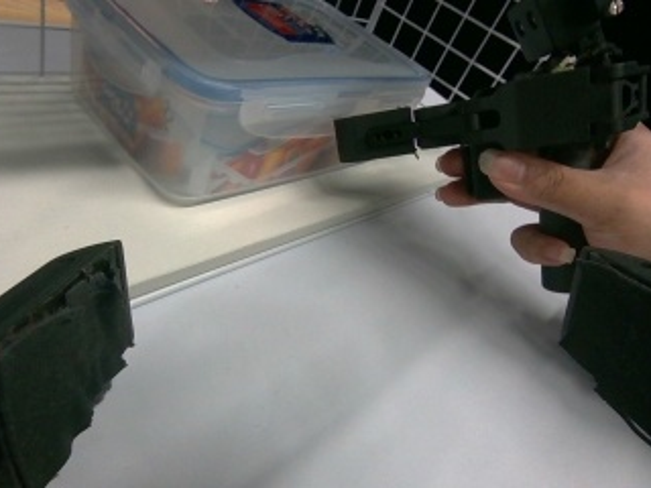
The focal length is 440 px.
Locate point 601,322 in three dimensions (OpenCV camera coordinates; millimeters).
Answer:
(49, 14, 80)

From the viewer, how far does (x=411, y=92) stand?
0.277m

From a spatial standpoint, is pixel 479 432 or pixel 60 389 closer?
pixel 60 389

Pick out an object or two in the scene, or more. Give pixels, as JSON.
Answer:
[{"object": "clear plastic container", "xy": [241, 86]}]

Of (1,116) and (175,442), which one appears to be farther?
(1,116)

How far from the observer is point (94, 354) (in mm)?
70

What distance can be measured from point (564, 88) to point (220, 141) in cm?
14.9

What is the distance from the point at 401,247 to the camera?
29.2 centimetres

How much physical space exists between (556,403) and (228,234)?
0.197m

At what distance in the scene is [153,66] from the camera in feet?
0.584

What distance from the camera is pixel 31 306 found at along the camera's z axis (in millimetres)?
59

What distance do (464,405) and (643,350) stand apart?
156 millimetres

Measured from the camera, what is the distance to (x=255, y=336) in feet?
0.641

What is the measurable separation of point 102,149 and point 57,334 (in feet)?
0.626

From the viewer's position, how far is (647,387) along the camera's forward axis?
2.84 inches

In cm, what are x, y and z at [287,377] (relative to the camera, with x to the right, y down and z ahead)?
(-1.6, 5.7, 18.7)

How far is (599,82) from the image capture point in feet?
0.609

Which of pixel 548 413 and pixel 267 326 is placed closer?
pixel 267 326
